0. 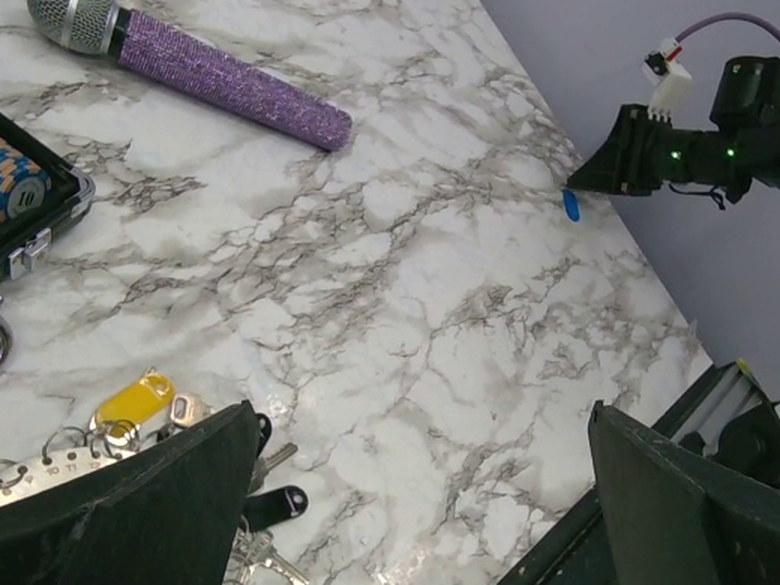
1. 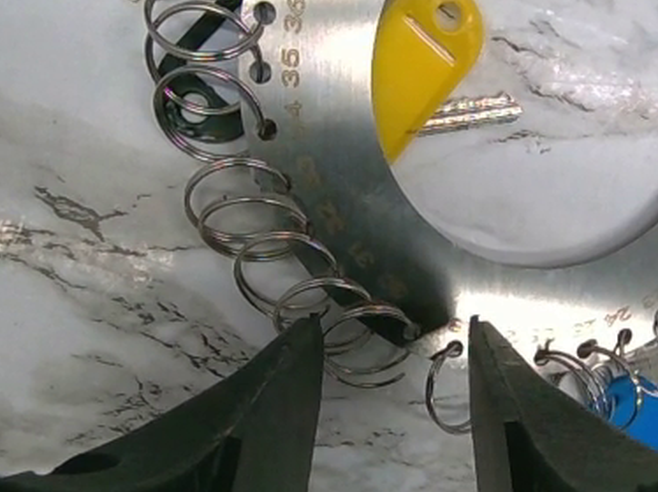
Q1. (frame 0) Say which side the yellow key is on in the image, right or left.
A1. Left

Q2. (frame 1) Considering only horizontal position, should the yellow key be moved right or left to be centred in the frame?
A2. Left

